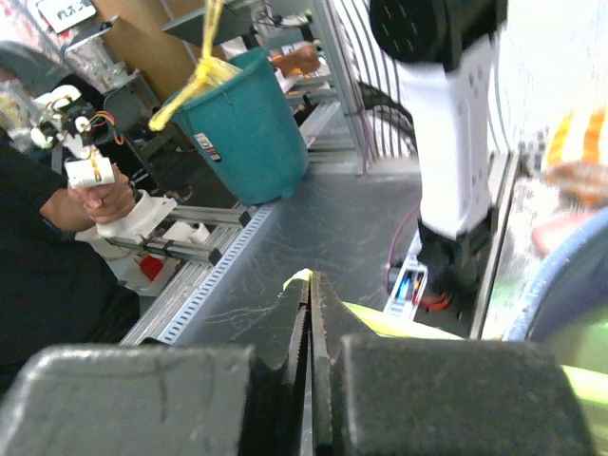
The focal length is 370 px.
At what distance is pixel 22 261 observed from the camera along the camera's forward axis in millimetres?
729

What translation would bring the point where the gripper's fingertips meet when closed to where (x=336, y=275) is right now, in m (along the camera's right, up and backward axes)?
(0.053, -0.053, -0.470)

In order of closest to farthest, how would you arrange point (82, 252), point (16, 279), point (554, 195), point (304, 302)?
point (304, 302), point (554, 195), point (16, 279), point (82, 252)

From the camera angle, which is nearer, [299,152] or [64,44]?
[299,152]

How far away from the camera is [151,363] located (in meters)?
0.03

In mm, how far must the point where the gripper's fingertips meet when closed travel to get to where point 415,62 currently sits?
224

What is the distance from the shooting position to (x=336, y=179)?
82.6cm

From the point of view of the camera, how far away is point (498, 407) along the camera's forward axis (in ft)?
0.10

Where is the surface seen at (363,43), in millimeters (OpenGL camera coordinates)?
(107, 349, -674)

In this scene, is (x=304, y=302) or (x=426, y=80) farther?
(x=426, y=80)

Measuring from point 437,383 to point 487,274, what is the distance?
54.6 cm

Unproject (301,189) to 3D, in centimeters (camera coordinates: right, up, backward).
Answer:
(-0.9, 10.0, -84.9)

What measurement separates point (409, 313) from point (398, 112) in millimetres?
423

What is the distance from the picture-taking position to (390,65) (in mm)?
680

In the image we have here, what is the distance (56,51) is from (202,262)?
12.271 feet

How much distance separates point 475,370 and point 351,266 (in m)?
0.60

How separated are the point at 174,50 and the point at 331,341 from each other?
3.50 meters

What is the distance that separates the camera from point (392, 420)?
1.18 inches

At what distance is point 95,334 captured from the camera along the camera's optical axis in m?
0.81

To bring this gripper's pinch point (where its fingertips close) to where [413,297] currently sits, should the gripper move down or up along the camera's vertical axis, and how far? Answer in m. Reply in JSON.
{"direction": "down", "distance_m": 0.075}

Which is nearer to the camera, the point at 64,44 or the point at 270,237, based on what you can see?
the point at 270,237

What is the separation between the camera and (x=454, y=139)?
33.8cm

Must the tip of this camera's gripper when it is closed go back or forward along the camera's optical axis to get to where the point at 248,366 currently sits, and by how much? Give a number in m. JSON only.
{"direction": "back", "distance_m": 0.111}

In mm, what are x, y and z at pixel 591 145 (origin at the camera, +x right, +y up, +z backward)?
(395, 121, -503)

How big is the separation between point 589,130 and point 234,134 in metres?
0.58

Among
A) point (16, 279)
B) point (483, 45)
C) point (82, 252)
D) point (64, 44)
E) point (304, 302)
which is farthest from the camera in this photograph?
point (64, 44)

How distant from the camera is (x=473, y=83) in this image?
306 millimetres
